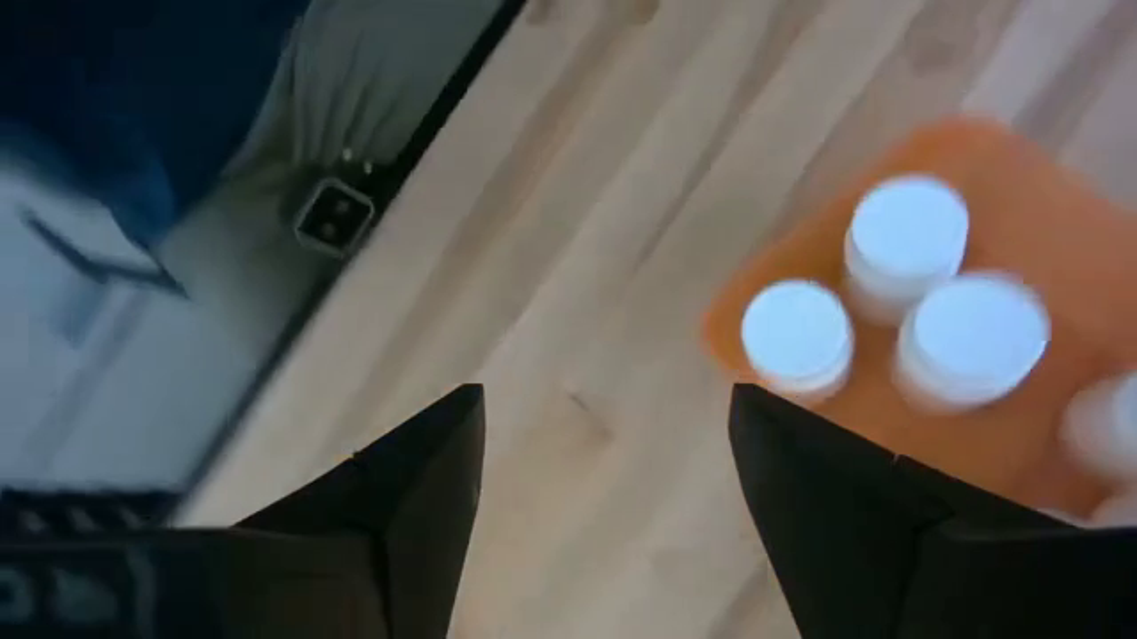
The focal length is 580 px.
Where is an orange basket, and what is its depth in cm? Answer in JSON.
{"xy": [1052, 233], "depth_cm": 24.1}
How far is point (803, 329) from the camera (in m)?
0.203
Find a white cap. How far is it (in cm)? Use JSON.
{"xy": [795, 320], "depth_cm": 20.5}
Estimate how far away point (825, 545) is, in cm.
7.6
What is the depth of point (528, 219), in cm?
35.1
